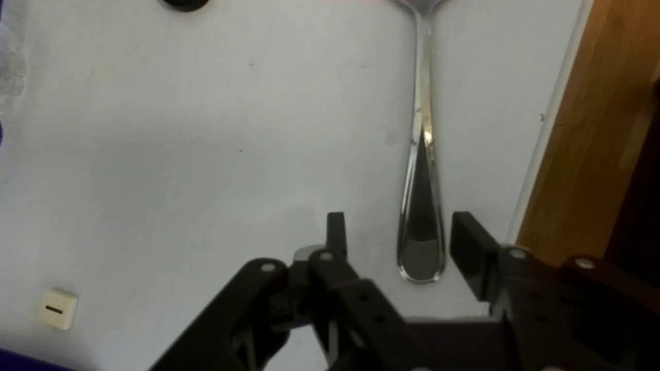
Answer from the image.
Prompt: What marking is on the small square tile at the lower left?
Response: A short dark line

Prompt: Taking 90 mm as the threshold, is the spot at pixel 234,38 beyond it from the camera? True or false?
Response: true

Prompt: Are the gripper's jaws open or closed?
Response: Open

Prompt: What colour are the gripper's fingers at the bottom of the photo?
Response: The gripper's fingers are black.

